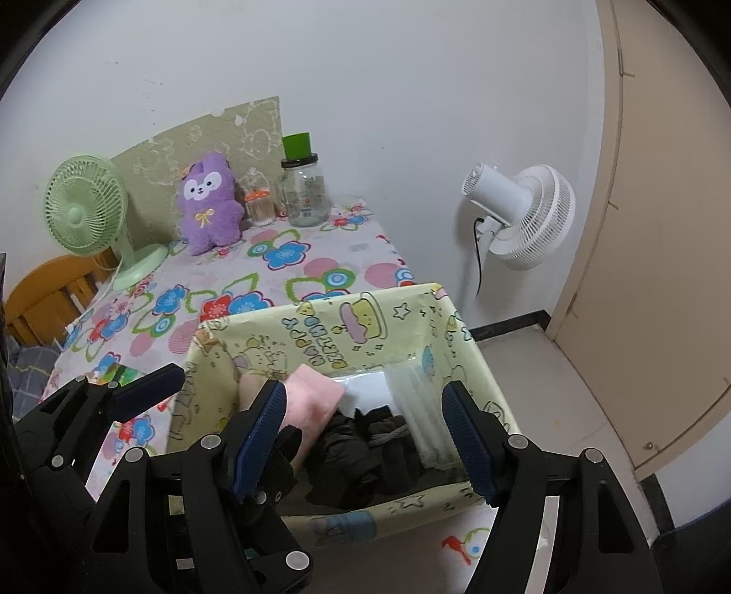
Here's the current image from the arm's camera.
The scene depth at point <340, 491> is 5.2 inches.
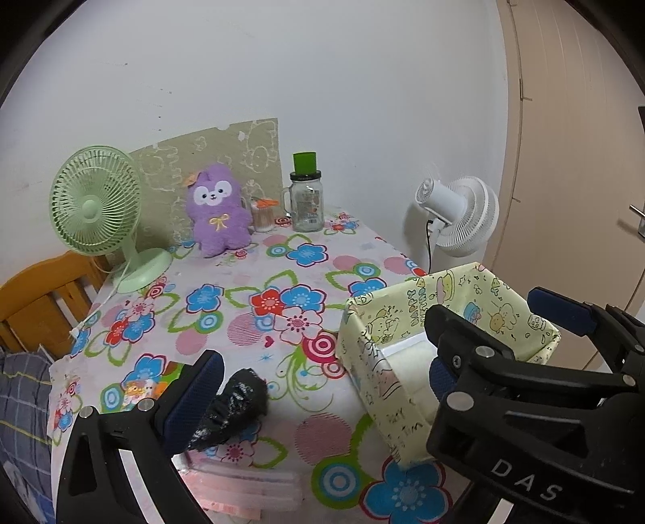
The scene depth at point <275, 173> is 24.5 inches.
